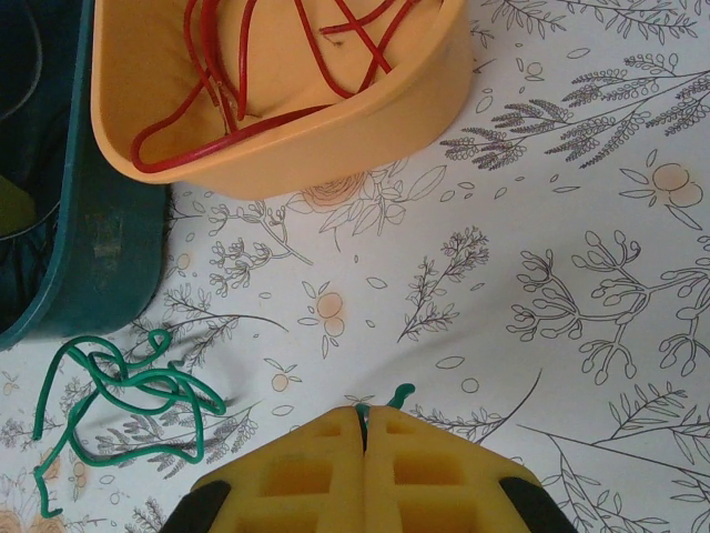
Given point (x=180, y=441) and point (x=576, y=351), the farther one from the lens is point (x=180, y=441).
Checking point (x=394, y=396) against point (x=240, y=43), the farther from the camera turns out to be point (x=240, y=43).
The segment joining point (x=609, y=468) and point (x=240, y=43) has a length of 25.2 cm.
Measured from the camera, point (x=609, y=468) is 14.2 cm away.
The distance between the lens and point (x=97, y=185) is 19.2 cm.
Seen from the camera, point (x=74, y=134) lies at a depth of 18.3 cm.
